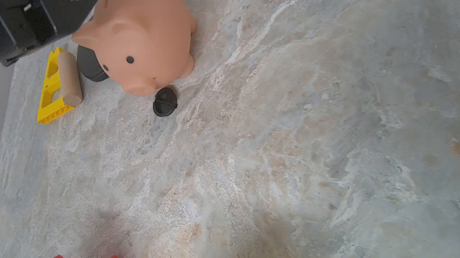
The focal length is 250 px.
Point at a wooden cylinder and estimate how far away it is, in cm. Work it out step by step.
Location: (70, 88)
Edge pixels: (63, 50), (73, 106)
Apparent size = sqrt((73 - 63)^2 + (106 - 50)^2) = 57 px
Physical size ≈ 10.0 cm
Distance from the camera = focal length * physical size / apparent size = 250 * 10.0 / 57 = 43.9 cm
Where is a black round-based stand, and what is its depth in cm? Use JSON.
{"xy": [166, 99], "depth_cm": 31.5}
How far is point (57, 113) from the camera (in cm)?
46.2
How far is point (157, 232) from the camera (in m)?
0.30
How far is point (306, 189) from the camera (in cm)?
22.2
